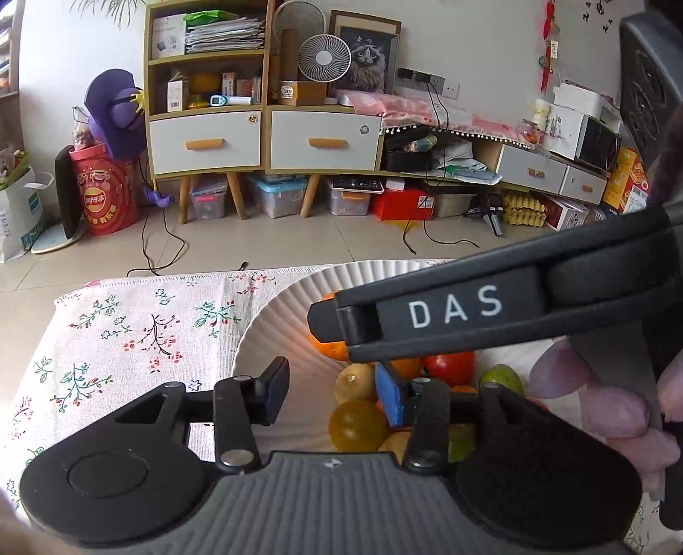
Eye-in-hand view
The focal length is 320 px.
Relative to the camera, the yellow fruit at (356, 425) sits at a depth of 13 cm.
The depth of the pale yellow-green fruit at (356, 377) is 16 cm.
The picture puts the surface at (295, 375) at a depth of 18 cm.
